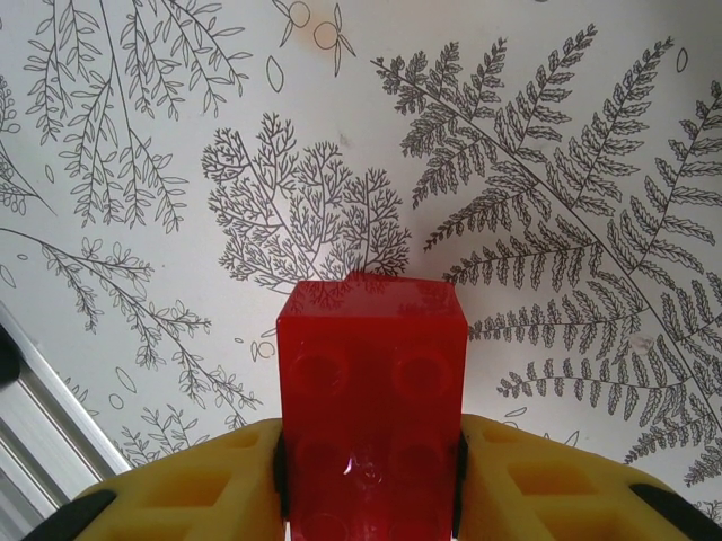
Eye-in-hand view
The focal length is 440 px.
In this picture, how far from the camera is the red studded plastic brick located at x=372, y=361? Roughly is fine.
8cm.

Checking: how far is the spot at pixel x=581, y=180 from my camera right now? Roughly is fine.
12cm.

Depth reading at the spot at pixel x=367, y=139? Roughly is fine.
12cm.

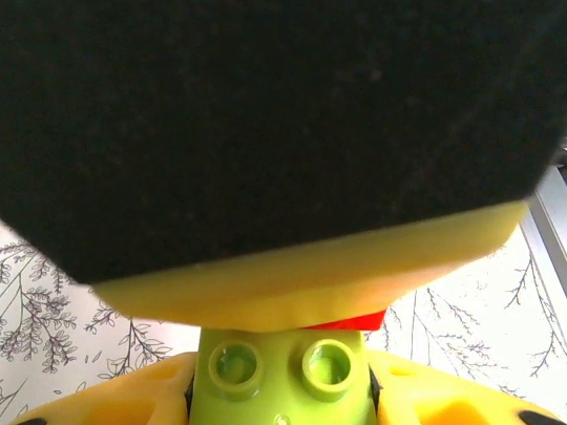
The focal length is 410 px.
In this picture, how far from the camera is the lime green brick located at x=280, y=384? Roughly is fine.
7cm.

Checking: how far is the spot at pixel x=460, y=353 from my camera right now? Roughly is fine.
19cm.

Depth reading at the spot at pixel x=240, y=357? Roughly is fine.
7cm.

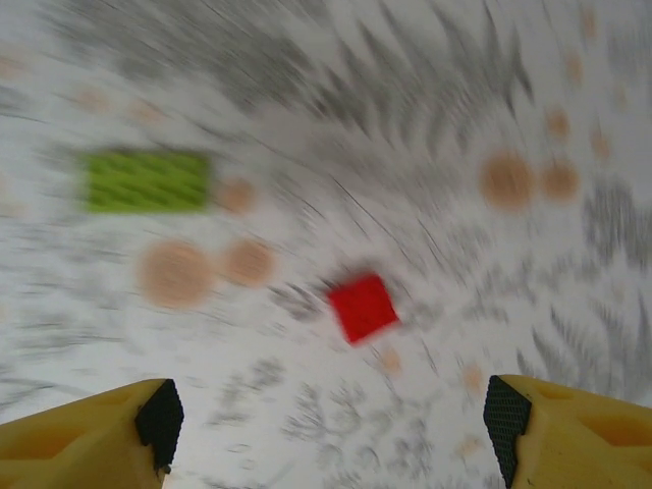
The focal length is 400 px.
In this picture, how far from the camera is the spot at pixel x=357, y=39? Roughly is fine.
25cm.

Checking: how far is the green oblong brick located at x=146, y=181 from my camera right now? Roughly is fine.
21cm.

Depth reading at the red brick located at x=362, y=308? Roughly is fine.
22cm.

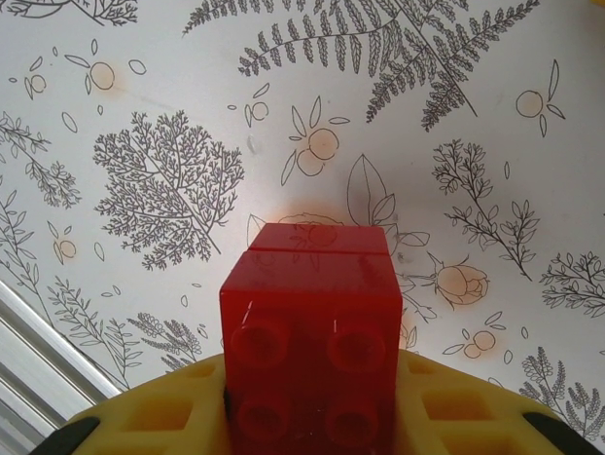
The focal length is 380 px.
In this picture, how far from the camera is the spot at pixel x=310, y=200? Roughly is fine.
14cm.

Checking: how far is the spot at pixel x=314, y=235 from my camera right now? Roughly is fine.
10cm.

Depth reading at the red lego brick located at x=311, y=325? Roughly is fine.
7cm.

